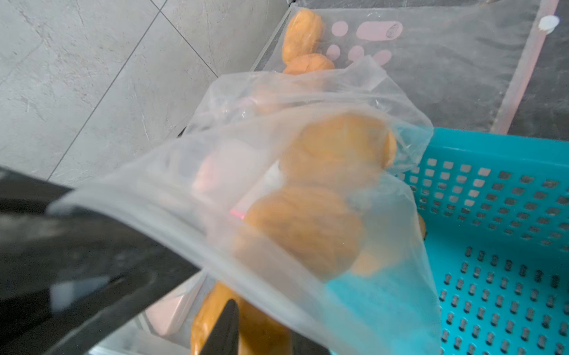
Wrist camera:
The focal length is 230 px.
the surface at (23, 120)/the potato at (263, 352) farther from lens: The surface at (23, 120)
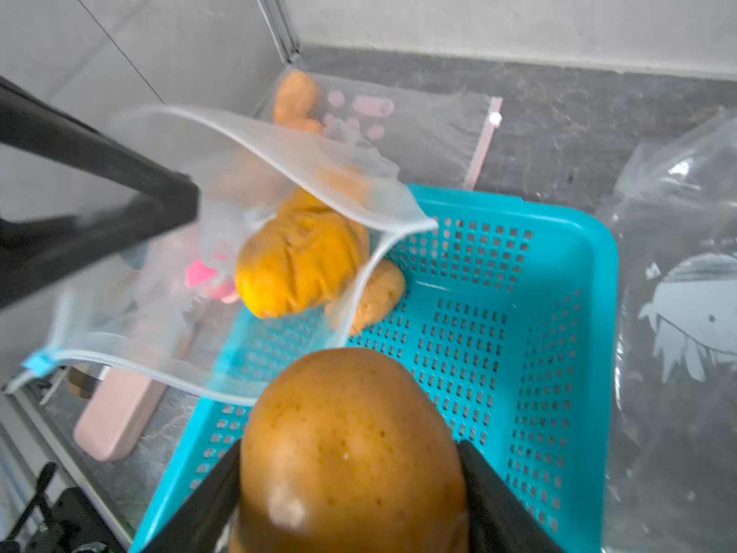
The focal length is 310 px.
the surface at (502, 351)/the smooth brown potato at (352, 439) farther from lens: The surface at (502, 351)
